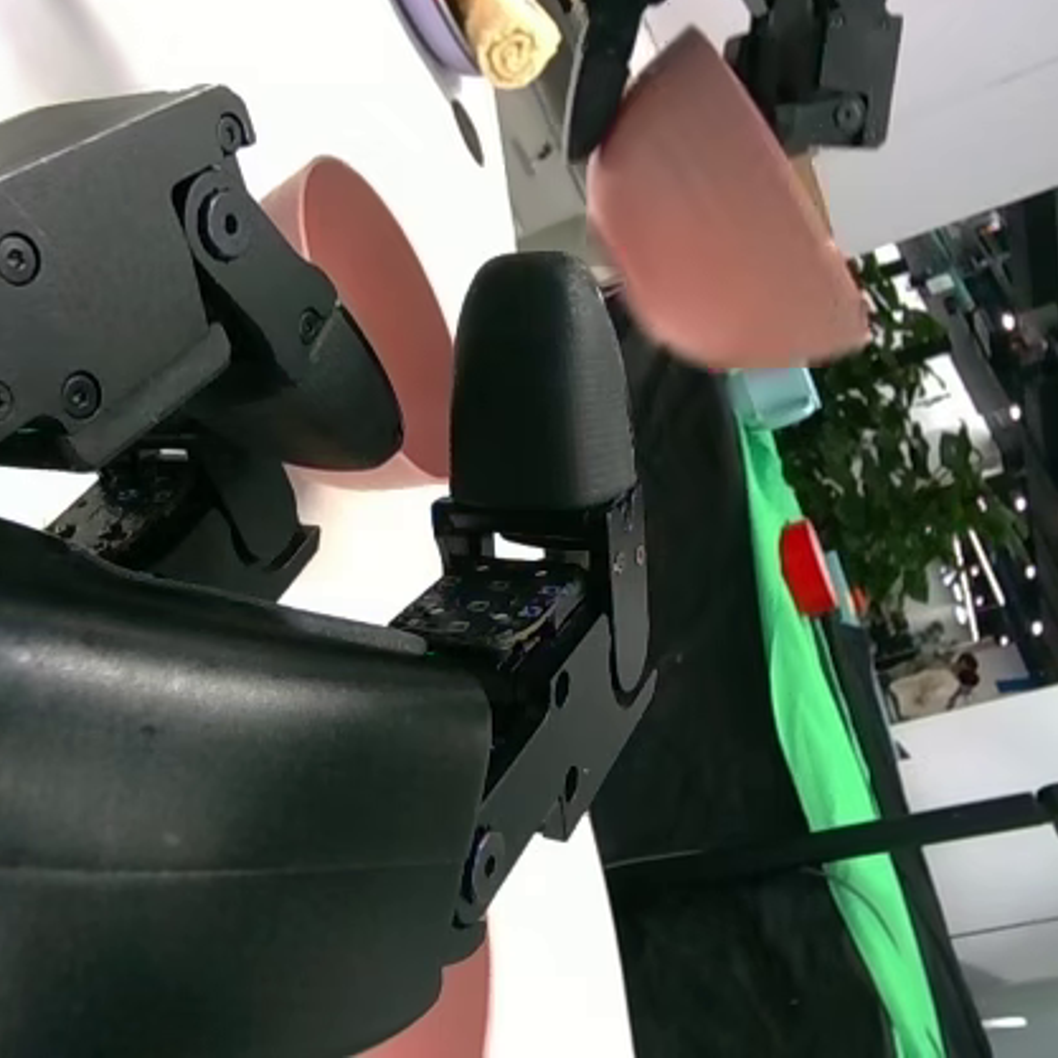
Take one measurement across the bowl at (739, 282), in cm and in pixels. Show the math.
Actual size ≈ 10.6 cm
Edges: (629, 87), (785, 366)
Size in the image = √((785 - 629)² + (366 - 87)²) = 320 px
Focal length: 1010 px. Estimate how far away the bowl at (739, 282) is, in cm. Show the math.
Depth = focal length × actual size / size in the image = 1010 × 10.6 / 320 = 33.5 cm
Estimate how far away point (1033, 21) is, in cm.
213.4
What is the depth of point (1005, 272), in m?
4.125
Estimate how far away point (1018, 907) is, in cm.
228.9
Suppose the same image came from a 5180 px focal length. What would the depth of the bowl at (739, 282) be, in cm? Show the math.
Depth = focal length × actual size / size in the image = 5180 × 10.6 / 320 = 171.6 cm
